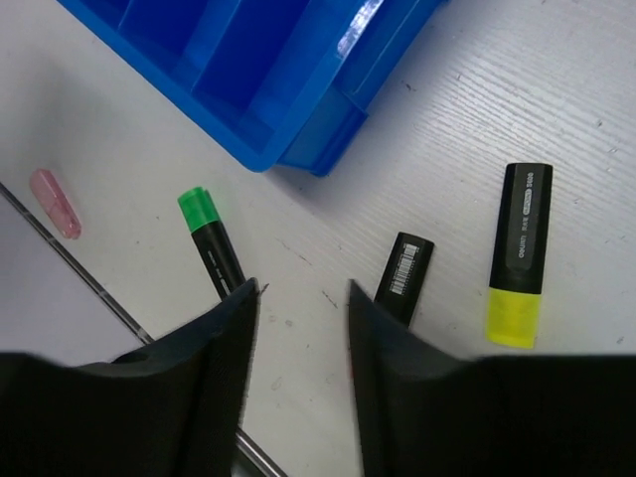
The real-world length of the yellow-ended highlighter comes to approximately 0.104 m.
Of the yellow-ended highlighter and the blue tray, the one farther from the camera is the blue tray.
